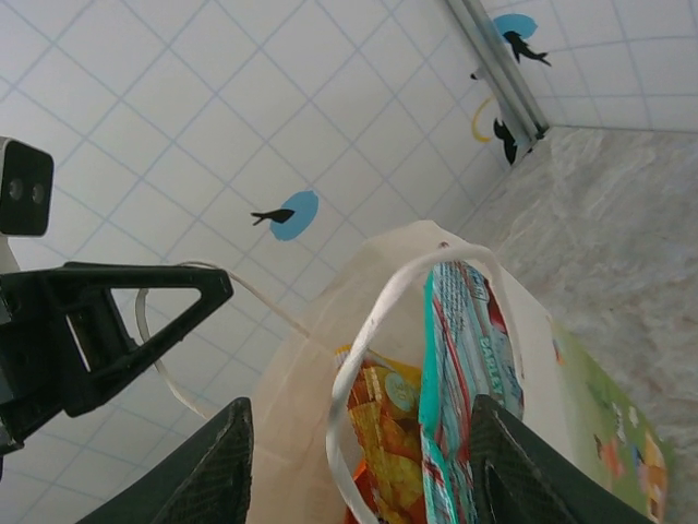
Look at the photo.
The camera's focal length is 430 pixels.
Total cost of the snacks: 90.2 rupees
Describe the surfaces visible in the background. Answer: There is a white tiled surface with blue and black decorations next to a grey, marbled surface.
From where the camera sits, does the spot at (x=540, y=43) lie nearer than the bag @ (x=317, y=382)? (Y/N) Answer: N
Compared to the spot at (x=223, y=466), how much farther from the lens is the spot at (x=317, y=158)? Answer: 0.524 metres
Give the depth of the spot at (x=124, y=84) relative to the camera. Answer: 0.482 metres
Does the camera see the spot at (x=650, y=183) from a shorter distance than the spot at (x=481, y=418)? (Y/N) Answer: N
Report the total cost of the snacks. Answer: 90.2 rupees
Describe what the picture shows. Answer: A white paper bag with handles holds colourful snack packets, with dark gripper fingers in front of it and a black gripper-like device hooked near one handle, beside a white tiled surface with blue and black decorations.
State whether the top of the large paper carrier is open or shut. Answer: It is open.
